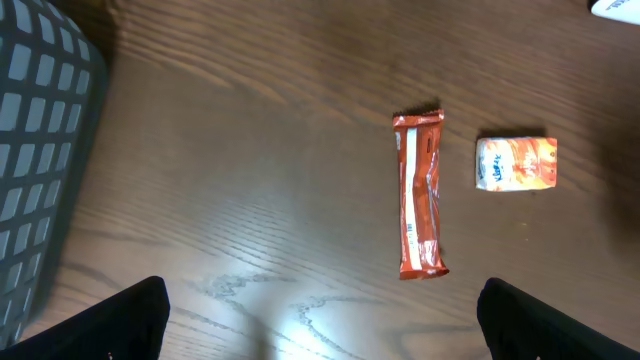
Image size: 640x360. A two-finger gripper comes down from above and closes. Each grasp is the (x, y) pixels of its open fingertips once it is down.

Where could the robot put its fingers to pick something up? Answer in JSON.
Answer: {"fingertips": [[507, 129], [507, 197]]}

